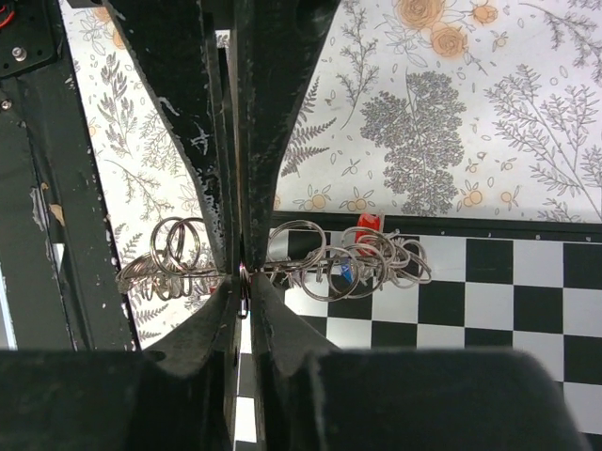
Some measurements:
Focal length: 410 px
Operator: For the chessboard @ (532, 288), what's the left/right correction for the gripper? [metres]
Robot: Just about 0.223 metres right.
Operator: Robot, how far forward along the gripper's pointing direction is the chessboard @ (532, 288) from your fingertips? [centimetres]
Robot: Approximately 8.5 centimetres.
